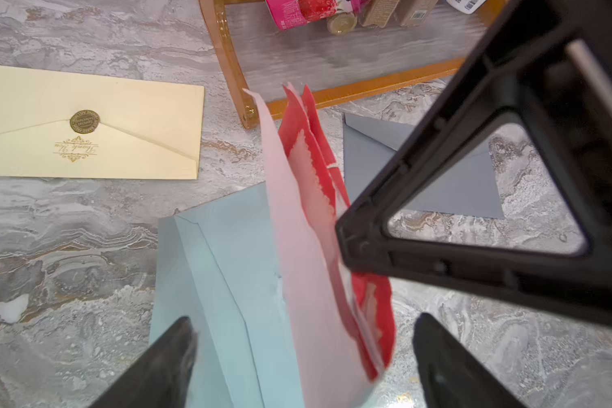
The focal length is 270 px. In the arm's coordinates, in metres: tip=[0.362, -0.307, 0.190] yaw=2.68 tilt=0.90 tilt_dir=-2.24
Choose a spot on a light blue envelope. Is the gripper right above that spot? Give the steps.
Light blue envelope: pixel (217, 262)
Going straight down, the gripper lands at: (257, 309)
Gap right in the picture ≈ -0.039 m
Gap up in the picture ≈ 0.039 m
Picture right, in the arm's axes = (cos(yaw), sin(yaw)) = (cos(2.68), sin(2.68)) = (-0.895, 0.445)
Picture up, in the arm's axes = (-sin(yaw), cos(yaw)) = (-0.445, -0.895)
Move = gap right · picture right + gap up · picture up = -0.039 · (-0.895, 0.445) + 0.039 · (-0.445, -0.895) = (0.018, -0.052) m
Target = tip + move = (0.362, -0.307) + (0.018, -0.052) = (0.380, -0.359) m
Length of the move = √(0.018² + (-0.052)²) = 0.055 m
Lined up (within 0.02 m)? 0.055 ≥ 0.02, so no
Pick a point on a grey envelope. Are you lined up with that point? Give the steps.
Grey envelope: pixel (380, 136)
Going straight down, the gripper lands at: (257, 309)
Gap right in the picture ≈ 0.144 m
Gap up in the picture ≈ 0.188 m
Picture right, in the arm's axes = (cos(yaw), sin(yaw)) = (cos(2.68), sin(2.68)) = (-0.895, 0.445)
Picture up, in the arm's axes = (-sin(yaw), cos(yaw)) = (-0.445, -0.895)
Move = gap right · picture right + gap up · picture up = 0.144 · (-0.895, 0.445) + 0.188 · (-0.445, -0.895) = (-0.213, -0.104) m
Target = tip + move = (0.362, -0.307) + (-0.213, -0.104) = (0.149, -0.411) m
Length of the move = √((-0.213)² + (-0.104)²) = 0.237 m
Lined up (within 0.02 m)? 0.237 ≥ 0.02, so no
